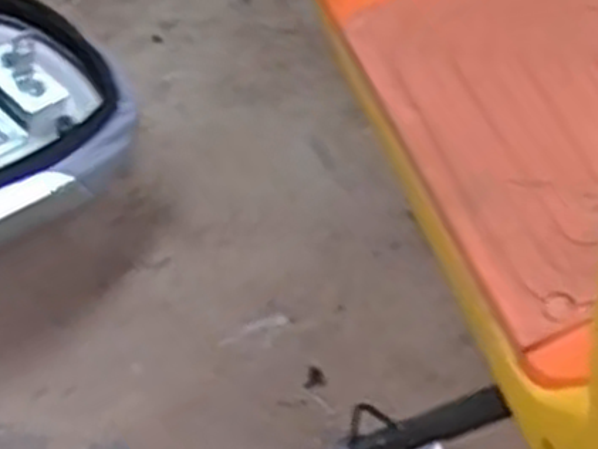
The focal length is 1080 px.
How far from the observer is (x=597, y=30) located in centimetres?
80.7

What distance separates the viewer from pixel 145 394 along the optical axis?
0.858 m

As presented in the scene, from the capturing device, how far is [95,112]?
0.908 metres

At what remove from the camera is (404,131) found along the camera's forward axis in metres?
0.819

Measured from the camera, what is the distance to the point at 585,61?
31.92 inches

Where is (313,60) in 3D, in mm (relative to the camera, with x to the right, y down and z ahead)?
(14, -171, 1131)

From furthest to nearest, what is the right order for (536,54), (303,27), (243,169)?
(303,27)
(243,169)
(536,54)

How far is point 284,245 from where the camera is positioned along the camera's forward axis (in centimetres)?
99.0

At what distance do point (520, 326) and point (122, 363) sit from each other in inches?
12.99

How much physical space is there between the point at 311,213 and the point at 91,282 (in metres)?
0.223

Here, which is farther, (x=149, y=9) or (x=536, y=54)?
(x=149, y=9)

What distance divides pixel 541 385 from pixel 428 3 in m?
0.316

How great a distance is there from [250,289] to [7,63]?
11.29 inches

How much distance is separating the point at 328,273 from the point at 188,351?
0.154 m

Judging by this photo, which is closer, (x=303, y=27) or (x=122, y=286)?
(x=122, y=286)

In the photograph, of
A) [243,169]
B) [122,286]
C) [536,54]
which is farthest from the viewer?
[243,169]

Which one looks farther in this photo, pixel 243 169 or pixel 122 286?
pixel 243 169

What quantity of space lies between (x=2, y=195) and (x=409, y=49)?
1.098 feet

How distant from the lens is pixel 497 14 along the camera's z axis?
0.822m

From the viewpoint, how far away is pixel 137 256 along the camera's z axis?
37.30 inches

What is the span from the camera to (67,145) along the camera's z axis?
2.908 ft

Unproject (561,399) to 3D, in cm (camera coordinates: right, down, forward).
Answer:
(15.6, 10.5, 65.7)

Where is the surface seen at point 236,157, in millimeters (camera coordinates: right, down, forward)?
(-61, -65, 1047)
